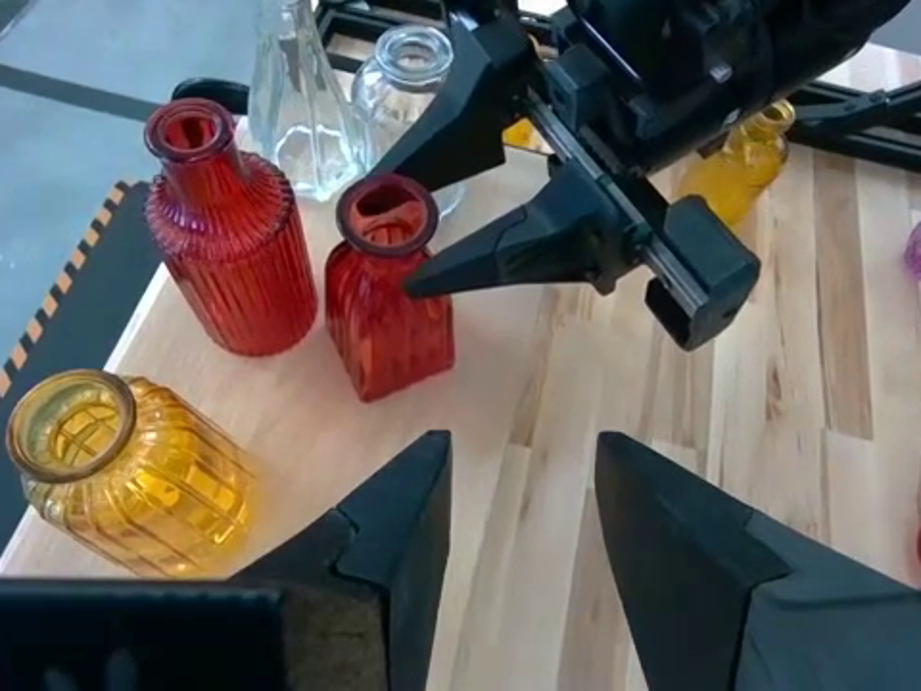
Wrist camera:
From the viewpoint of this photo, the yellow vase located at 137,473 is 196mm away.
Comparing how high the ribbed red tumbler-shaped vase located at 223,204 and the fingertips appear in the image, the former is higher.
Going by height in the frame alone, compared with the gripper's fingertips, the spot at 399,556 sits lower.
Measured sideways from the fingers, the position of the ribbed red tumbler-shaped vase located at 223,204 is 105mm to the left.
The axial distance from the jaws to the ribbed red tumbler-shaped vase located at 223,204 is 139mm.
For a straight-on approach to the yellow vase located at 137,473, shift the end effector 118mm to the left and 48mm down.
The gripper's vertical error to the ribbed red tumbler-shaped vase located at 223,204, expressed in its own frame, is 28mm up.
